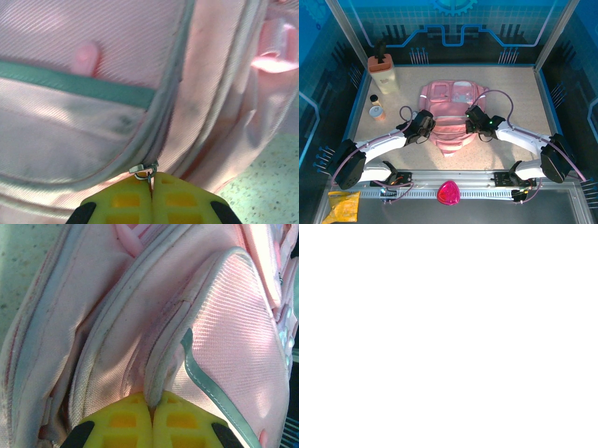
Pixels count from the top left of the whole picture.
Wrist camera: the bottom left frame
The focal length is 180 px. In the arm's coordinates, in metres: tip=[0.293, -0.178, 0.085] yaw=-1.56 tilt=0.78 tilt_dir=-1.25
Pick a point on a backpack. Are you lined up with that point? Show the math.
Backpack: at (159, 378)
Going straight down, the gripper lands at: (136, 392)
Gap right in the picture ≈ -0.002 m
Gap up in the picture ≈ 0.017 m
Picture right, in the arm's axes = (cos(yaw), sin(yaw)) = (cos(-1.56), sin(-1.56)) = (0.011, -1.000)
Picture up, in the arm's axes = (-sin(yaw), cos(yaw)) = (1.000, 0.011)
Move = gap right × picture right + gap up × picture up = -0.002 × (0.011, -1.000) + 0.017 × (1.000, 0.011) = (0.017, 0.002) m
Goal = tip + move = (0.293, -0.178) + (0.017, 0.002) = (0.310, -0.176) m
Distance to move = √(0.017² + 0.002²) = 0.017 m
Lined up (within 0.02 m)? 0.017 < 0.02, so yes
